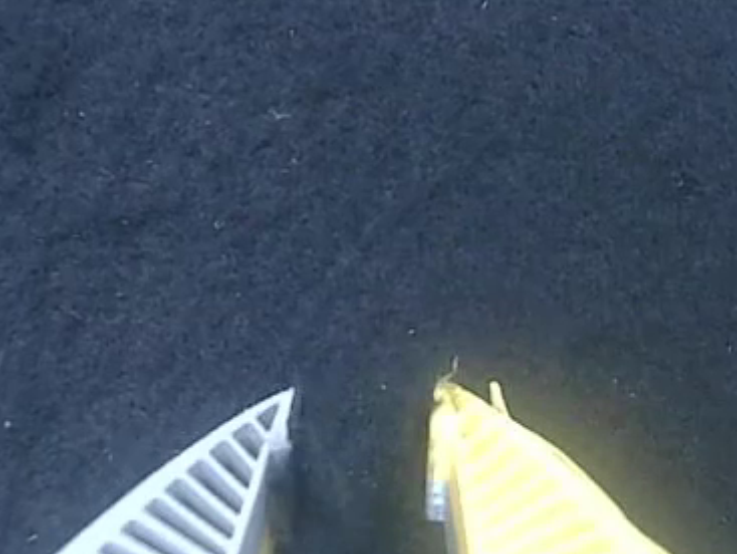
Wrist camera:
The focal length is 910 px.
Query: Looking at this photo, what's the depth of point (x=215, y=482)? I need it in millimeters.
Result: around 122 mm
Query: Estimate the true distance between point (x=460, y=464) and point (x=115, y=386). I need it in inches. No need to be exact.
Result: around 3 in
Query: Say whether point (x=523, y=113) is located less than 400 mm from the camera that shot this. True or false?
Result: true
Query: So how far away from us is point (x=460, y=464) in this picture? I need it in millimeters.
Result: around 126 mm
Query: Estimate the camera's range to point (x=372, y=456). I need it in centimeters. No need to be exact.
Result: around 18 cm
